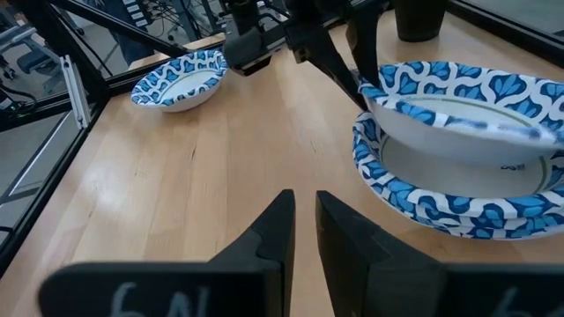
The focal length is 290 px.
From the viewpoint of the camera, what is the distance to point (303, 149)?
1.157 feet

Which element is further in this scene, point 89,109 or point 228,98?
point 89,109

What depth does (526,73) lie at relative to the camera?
1.143 feet

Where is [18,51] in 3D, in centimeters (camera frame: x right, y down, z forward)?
(-276.8, -112.3, 298.5)

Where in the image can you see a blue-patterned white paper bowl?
(458, 110)

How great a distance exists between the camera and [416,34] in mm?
462

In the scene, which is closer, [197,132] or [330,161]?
[330,161]

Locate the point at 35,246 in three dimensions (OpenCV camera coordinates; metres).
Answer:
(-0.304, 0.111, 0.350)

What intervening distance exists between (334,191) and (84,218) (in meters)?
0.320

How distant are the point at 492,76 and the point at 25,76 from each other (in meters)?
4.009

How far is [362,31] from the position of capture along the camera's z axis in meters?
0.222

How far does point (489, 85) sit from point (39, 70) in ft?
12.294

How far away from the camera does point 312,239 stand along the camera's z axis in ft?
0.859

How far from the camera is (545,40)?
0.361m

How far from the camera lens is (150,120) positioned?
511 millimetres

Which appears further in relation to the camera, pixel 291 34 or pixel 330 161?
pixel 330 161

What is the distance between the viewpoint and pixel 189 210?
328 mm

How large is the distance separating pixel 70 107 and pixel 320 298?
687 millimetres
